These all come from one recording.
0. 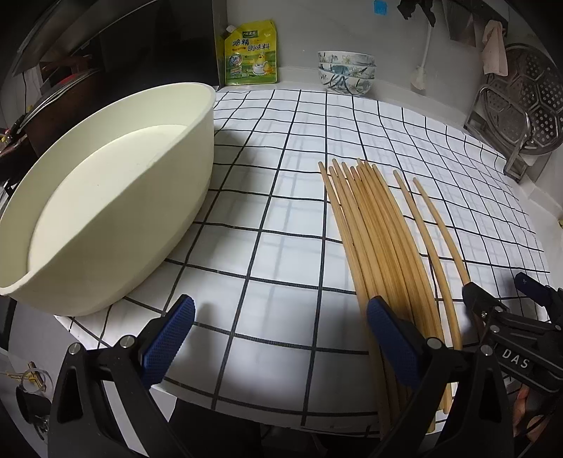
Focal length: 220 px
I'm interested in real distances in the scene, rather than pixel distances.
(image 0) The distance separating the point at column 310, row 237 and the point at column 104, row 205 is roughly 13.3 cm.
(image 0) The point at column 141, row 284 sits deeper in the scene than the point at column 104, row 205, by 6.2 cm.
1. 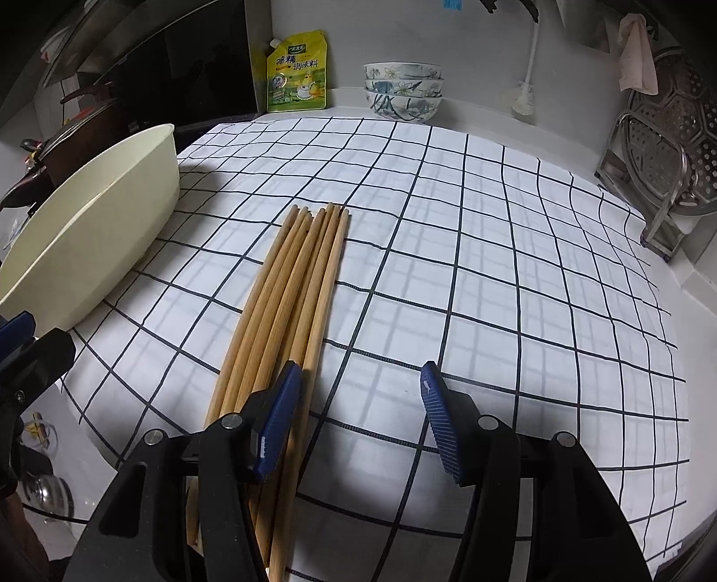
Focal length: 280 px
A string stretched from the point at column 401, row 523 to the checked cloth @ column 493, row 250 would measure 18.7 cm.
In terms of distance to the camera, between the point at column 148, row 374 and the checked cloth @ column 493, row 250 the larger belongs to the checked cloth @ column 493, row 250.
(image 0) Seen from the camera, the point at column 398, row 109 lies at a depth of 29.7 cm.
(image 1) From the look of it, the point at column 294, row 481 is 10.0 cm from the camera.
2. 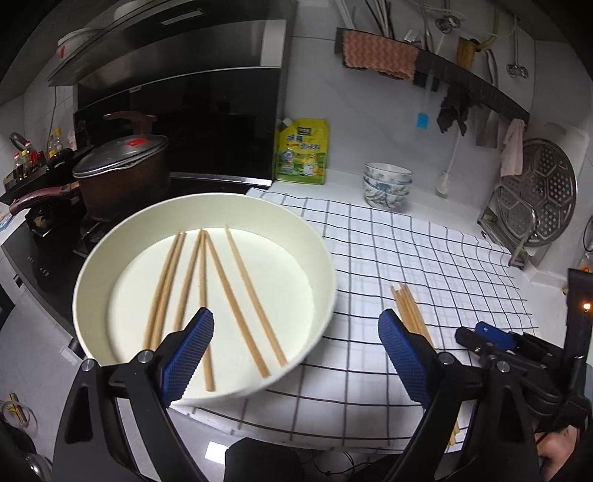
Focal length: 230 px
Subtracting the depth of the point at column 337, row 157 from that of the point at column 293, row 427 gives -41.4 cm.
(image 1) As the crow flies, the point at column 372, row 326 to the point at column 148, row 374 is 14.0 cm.
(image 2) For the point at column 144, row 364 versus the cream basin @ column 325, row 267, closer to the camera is the point at column 144, row 364.
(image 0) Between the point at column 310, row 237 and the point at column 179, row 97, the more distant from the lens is the point at column 179, row 97.
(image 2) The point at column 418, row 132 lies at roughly 48.2 cm from the camera.
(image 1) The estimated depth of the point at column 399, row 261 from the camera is 18.0 cm.
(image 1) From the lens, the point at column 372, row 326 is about 15.1 cm away.
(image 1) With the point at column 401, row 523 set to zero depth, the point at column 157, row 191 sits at 8.1 cm.
